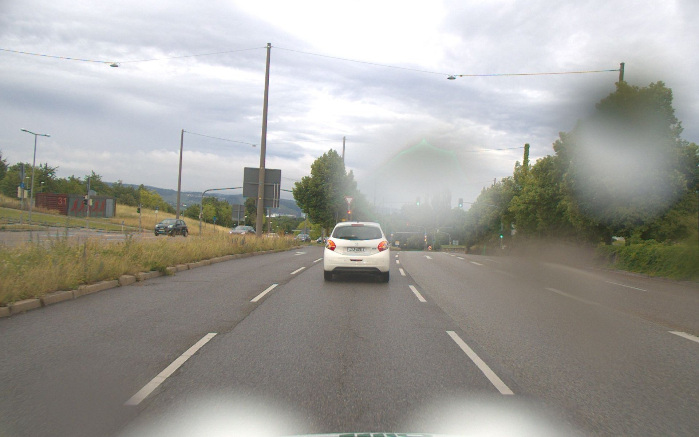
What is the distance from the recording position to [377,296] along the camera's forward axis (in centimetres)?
1157

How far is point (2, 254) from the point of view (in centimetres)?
1160

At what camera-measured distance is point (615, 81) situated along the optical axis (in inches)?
1255

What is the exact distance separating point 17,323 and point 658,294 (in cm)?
1362

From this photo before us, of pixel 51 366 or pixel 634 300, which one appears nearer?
pixel 51 366

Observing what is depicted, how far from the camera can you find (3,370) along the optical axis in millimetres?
5629

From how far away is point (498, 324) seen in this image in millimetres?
8614

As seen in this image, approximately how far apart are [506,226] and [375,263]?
5232 cm

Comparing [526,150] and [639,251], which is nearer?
[639,251]

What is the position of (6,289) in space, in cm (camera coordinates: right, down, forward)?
(-524, 106, 884)

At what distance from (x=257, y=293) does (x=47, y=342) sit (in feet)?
17.3

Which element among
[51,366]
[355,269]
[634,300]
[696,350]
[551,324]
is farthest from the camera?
[355,269]

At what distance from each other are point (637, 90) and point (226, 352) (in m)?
32.2

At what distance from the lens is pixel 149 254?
16304mm

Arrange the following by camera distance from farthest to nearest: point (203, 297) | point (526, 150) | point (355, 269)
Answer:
point (526, 150) → point (355, 269) → point (203, 297)

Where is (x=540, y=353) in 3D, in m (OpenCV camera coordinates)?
(2.16, 1.53, 6.84)

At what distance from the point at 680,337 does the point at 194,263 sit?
13884 millimetres

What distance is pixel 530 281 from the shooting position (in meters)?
15.6

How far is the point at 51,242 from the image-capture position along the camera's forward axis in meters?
13.8

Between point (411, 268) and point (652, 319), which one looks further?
point (411, 268)

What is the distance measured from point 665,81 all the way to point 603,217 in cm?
772

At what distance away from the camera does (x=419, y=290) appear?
1262 centimetres

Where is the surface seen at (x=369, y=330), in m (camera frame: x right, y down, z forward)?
(0.19, 1.48, 7.89)
